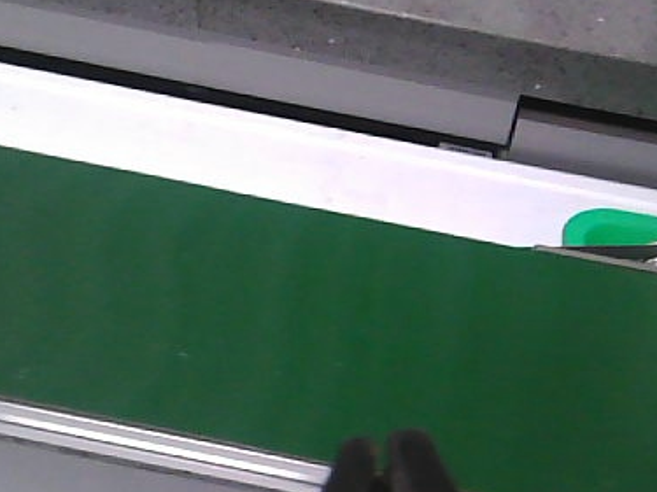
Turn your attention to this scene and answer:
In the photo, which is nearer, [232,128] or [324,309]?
[324,309]

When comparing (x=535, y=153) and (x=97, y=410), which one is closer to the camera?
(x=97, y=410)

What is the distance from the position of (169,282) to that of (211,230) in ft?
0.13

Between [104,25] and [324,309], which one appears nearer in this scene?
[324,309]

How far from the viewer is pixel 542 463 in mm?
320

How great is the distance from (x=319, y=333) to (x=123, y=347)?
0.259 feet

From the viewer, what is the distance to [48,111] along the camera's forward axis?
0.58 metres

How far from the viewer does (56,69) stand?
0.62 m

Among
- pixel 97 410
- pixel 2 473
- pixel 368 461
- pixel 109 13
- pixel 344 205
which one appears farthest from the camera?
pixel 109 13

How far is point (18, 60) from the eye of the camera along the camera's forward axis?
2.046 feet

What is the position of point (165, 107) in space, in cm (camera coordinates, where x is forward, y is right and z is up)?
(60.0, -11.1, 9.4)

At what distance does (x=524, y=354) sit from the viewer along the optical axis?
0.36 m

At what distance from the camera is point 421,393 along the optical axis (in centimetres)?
34.2

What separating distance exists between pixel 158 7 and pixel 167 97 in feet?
0.21

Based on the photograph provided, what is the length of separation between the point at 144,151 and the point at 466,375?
0.29 meters

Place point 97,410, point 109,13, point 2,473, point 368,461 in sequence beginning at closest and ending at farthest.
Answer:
point 368,461 → point 97,410 → point 2,473 → point 109,13

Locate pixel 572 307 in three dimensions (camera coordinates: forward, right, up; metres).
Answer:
(0.387, 0.111, -0.028)

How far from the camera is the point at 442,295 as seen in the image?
38.7cm

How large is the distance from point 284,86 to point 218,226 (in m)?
0.21

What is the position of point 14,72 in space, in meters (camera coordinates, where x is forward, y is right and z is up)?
(0.612, -0.214, 0.119)

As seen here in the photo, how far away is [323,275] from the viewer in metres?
0.39

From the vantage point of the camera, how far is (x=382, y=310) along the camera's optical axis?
376 mm

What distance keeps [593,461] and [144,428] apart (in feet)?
0.55
